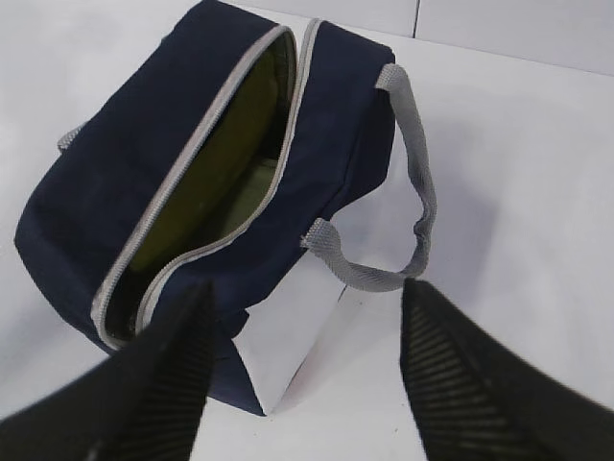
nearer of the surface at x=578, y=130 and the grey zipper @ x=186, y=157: the grey zipper @ x=186, y=157
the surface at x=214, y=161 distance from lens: 354 mm
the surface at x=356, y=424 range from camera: 361 mm
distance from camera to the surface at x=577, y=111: 516 mm
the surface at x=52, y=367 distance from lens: 388 mm
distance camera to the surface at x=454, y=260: 428 mm
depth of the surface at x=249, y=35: 289 mm
